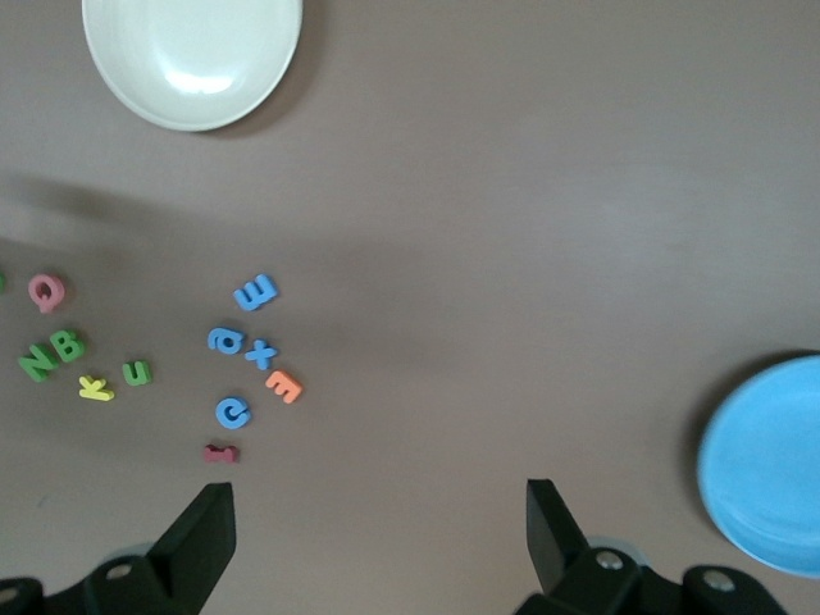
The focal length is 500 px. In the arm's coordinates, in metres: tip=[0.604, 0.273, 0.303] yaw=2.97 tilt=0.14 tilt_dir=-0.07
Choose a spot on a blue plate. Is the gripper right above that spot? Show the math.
Blue plate: pixel (759, 460)
Going straight down, the gripper lands at: (445, 330)
Offset right in the picture ≈ 0.282 m
Offset up in the picture ≈ -0.117 m
Picture right, in the arm's axes = (cos(yaw), sin(yaw)) = (cos(2.97), sin(2.97)) = (-0.985, 0.171)
Picture up, in the arm's axes = (-sin(yaw), cos(yaw)) = (-0.171, -0.985)
Move = offset right * picture right + offset up * picture up = 0.282 * (-0.985, 0.171) + (-0.117) * (-0.171, -0.985) = (-0.258, 0.163) m
New position = tip + move = (0.604, 0.273) + (-0.258, 0.163) = (0.346, 0.436) m
Length of the move = sqrt((-0.258)^2 + 0.163^2) = 0.305 m
Lined up (within 0.02 m)? 0.305 >= 0.02, so no
